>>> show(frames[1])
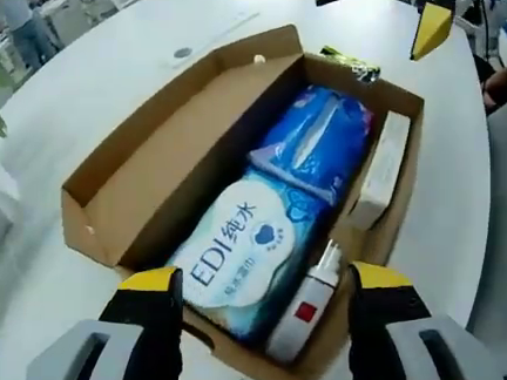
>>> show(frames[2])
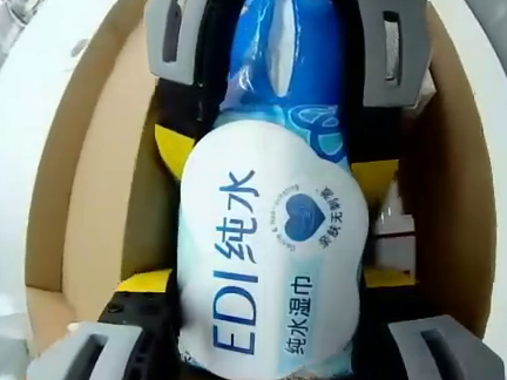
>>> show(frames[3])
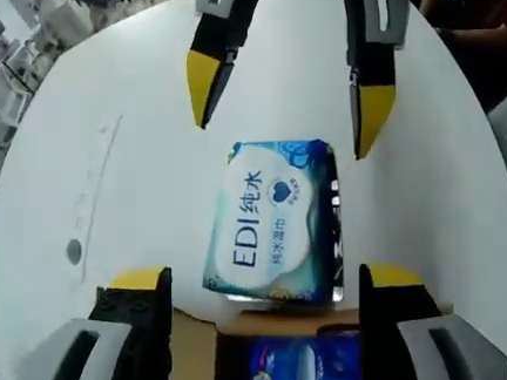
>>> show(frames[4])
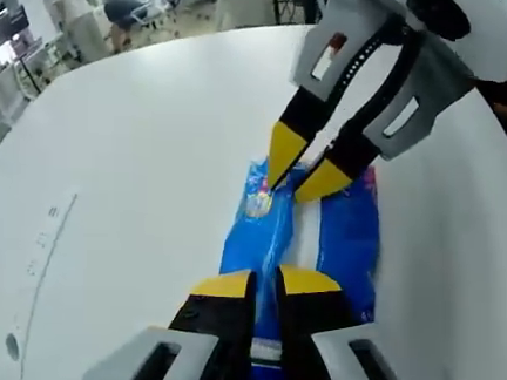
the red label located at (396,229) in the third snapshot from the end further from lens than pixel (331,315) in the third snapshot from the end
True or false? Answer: True
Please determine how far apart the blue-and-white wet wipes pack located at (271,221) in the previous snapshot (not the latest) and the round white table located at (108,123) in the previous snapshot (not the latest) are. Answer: The Euclidean distance from the blue-and-white wet wipes pack located at (271,221) in the previous snapshot (not the latest) to the round white table located at (108,123) in the previous snapshot (not the latest) measures 0.360 m.
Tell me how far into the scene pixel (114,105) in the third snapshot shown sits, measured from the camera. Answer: Measured from the camera, pixel (114,105) in the third snapshot shown is 0.391 m away.
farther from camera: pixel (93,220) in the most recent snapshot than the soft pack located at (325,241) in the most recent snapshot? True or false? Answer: True
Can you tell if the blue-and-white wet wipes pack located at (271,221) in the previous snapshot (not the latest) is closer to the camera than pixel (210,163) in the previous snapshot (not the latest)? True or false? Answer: True
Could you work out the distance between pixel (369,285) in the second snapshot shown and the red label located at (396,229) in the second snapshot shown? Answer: The straight-line distance between pixel (369,285) in the second snapshot shown and the red label located at (396,229) in the second snapshot shown is 0.061 m.
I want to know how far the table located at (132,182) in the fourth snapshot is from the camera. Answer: The distance between the lens and the table located at (132,182) in the fourth snapshot is 0.259 m.
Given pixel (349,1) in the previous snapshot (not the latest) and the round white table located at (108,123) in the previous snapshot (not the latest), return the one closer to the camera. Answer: Out of pixel (349,1) in the previous snapshot (not the latest) and the round white table located at (108,123) in the previous snapshot (not the latest), closest to the camera is pixel (349,1) in the previous snapshot (not the latest).
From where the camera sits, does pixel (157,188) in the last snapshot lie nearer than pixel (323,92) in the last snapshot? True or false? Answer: False
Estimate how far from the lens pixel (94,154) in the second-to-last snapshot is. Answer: The estimated depth of pixel (94,154) in the second-to-last snapshot from the camera is 0.356 m.
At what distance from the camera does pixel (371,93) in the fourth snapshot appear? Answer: Pixel (371,93) in the fourth snapshot is at a depth of 0.275 m.
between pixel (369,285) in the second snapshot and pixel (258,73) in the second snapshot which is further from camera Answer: Between pixel (369,285) in the second snapshot and pixel (258,73) in the second snapshot, the more distant from the lens is pixel (258,73) in the second snapshot.
